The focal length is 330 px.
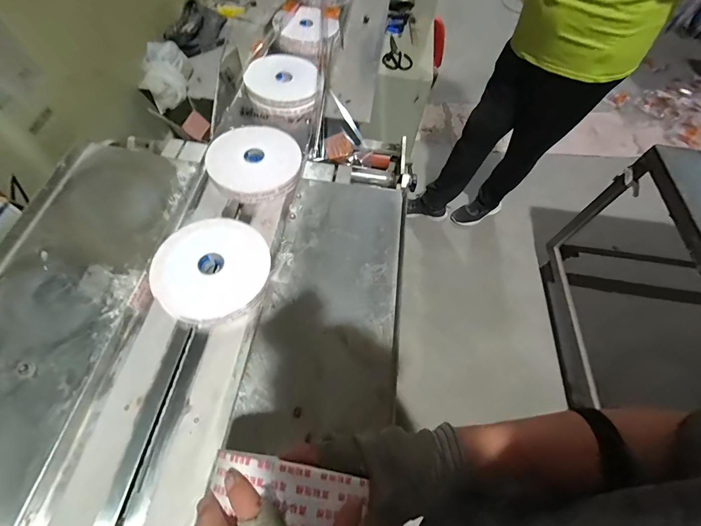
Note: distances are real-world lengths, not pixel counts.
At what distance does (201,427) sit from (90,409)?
0.16 metres

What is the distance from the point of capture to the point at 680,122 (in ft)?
6.52

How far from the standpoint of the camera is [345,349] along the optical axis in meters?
0.49

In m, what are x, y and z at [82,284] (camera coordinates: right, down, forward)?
(-0.408, 0.032, 0.503)

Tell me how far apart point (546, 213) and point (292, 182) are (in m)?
1.55

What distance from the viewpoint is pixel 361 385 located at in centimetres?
47.0

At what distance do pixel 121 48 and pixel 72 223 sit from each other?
19.87 inches

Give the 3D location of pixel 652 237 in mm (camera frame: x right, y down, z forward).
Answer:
(1443, -123, 1579)

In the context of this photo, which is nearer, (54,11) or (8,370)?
(8,370)

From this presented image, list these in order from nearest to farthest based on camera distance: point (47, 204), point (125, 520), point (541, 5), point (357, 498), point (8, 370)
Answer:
point (357, 498)
point (125, 520)
point (8, 370)
point (47, 204)
point (541, 5)

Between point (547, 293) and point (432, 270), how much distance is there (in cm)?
50.9

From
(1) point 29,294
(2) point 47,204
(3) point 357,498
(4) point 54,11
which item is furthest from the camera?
(4) point 54,11

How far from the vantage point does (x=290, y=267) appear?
21.77 inches

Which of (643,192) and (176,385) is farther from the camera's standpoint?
(643,192)

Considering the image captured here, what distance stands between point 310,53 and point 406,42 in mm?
492

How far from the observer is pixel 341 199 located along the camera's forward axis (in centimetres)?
63.0

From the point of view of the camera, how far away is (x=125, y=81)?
824 millimetres

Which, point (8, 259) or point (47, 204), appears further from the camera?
point (47, 204)

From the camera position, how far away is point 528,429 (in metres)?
0.30

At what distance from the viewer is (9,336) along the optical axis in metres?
0.46

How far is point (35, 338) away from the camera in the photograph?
0.47m

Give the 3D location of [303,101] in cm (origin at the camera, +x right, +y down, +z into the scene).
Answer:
(-10.7, -36.8, 75.4)

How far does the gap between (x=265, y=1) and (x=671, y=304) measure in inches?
74.07
